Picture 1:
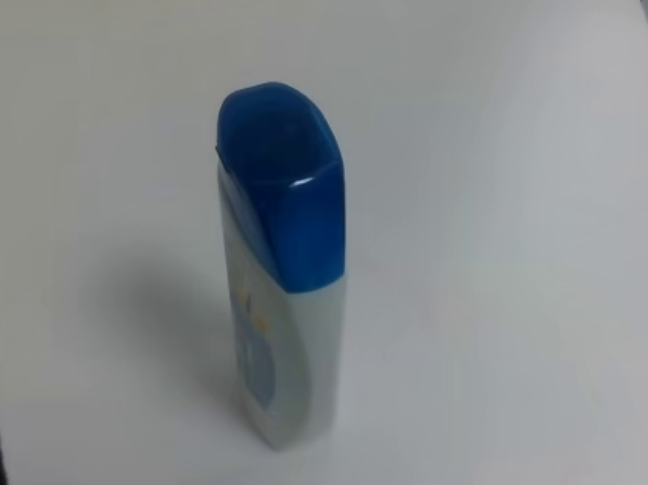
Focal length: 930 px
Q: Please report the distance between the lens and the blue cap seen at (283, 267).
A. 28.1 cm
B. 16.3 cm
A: A
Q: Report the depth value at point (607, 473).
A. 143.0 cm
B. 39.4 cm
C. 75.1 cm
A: B
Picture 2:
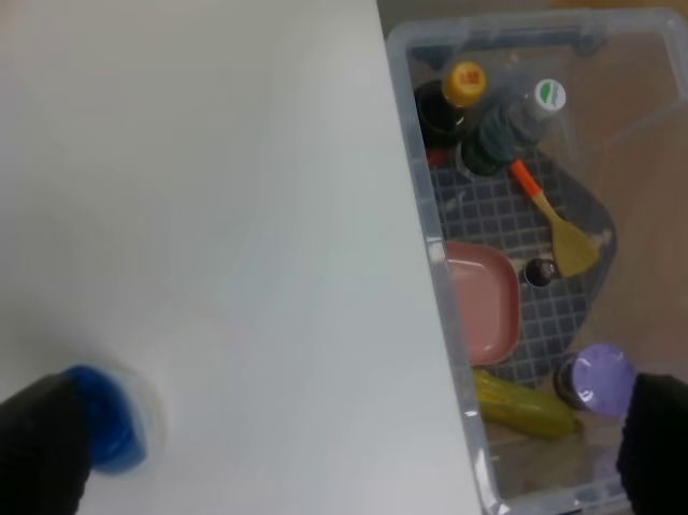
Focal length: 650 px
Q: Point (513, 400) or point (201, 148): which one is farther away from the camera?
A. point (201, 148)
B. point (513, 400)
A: B
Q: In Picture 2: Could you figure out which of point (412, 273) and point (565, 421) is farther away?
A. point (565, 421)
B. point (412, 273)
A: A
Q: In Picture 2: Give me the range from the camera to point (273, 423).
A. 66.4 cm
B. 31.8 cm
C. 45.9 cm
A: C
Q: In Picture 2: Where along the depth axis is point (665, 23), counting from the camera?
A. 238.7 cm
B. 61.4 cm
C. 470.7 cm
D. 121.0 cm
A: B
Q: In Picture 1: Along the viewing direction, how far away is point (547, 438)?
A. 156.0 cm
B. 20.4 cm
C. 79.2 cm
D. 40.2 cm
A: D
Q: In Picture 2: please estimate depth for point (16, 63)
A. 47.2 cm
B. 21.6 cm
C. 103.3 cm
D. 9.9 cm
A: A
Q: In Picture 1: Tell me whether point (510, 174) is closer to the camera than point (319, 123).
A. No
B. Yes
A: A
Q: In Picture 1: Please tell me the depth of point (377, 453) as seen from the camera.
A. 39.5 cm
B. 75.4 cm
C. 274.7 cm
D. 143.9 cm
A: A
